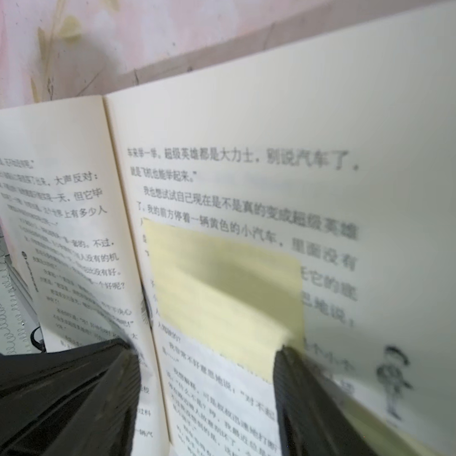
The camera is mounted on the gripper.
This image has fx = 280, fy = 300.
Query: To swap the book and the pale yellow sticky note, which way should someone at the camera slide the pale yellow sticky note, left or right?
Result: right
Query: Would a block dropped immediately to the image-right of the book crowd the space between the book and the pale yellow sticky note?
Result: no
